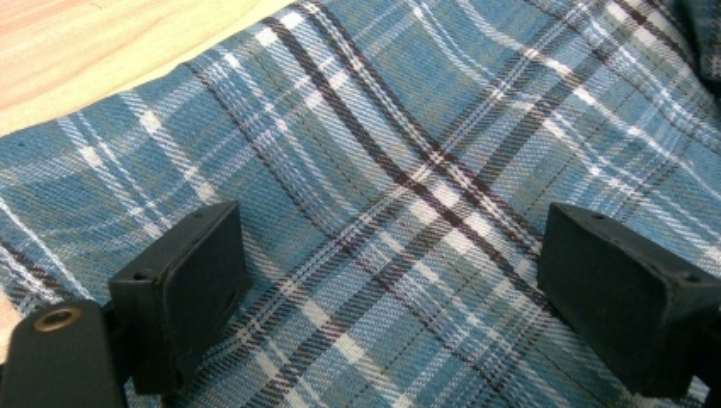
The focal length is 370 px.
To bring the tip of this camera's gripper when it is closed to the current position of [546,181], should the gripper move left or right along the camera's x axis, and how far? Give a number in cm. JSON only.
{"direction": "right", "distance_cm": 4.6}

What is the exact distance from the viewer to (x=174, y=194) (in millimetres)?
100

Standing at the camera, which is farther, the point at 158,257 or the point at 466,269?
the point at 466,269

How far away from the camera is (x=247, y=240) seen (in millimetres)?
101

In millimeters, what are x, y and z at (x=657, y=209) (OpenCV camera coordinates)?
(87, 2, 108)

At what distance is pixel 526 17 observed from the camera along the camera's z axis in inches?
4.83

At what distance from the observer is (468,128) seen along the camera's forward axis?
116mm

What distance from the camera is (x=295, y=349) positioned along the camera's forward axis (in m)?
0.091

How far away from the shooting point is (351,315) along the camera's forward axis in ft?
0.312

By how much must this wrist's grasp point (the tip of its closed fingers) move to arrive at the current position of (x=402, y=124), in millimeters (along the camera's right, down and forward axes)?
(3, -32, 1)

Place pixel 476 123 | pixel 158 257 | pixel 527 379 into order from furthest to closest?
pixel 476 123 → pixel 527 379 → pixel 158 257

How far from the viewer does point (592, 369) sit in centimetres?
9.1

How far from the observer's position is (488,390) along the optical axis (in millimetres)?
88

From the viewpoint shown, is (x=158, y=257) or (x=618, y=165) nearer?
(x=158, y=257)

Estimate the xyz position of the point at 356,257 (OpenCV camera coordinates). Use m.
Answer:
(-0.001, 0.015, 0.102)

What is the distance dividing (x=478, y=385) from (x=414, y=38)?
0.335ft

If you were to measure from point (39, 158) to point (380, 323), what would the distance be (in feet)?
0.323

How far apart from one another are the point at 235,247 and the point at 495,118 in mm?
87

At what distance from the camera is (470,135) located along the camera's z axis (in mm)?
116

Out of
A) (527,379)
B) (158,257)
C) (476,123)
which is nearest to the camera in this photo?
(158,257)

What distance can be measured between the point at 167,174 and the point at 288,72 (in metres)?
0.044

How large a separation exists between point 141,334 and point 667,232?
13.2 cm

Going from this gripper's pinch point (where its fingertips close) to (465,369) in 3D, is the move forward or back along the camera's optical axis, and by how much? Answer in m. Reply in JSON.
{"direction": "back", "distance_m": 0.024}

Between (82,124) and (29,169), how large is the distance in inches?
0.66

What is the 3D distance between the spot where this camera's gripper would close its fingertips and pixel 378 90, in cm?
4.3

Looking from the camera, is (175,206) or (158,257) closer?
(158,257)

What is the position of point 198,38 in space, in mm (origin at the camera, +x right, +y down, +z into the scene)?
(-61, -62, 137)
